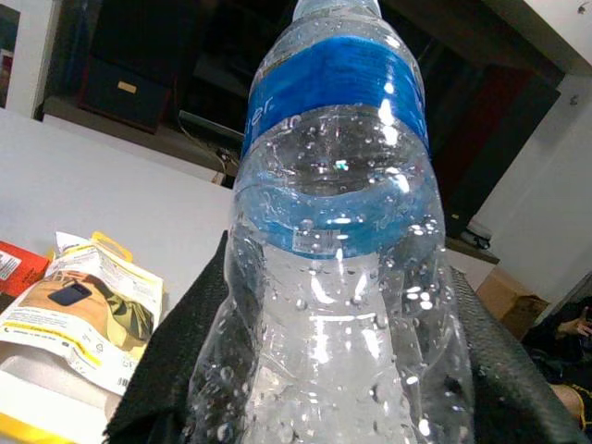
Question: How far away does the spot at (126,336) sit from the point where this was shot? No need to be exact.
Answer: about 0.27 meters

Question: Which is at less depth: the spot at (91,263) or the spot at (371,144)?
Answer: the spot at (371,144)

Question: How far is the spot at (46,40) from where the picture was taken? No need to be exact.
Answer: about 0.99 meters

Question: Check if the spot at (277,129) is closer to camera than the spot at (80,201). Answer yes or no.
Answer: yes

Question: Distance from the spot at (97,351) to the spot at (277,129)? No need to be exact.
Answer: about 0.22 meters

